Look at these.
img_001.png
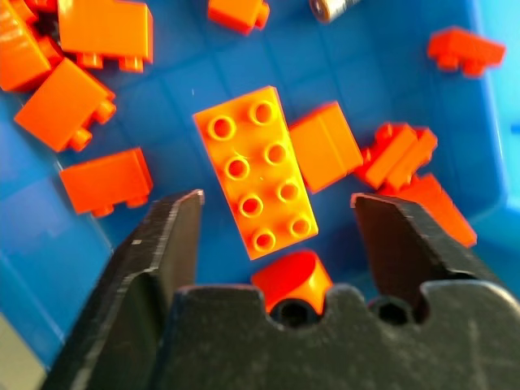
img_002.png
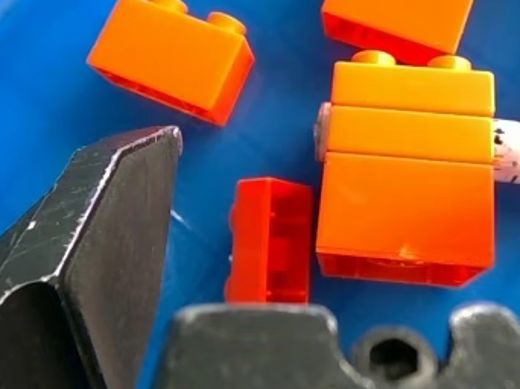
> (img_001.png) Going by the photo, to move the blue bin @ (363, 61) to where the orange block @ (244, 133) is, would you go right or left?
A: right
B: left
B
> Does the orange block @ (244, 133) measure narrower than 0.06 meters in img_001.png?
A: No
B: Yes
B
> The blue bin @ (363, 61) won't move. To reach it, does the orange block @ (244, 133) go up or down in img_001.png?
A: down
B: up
B
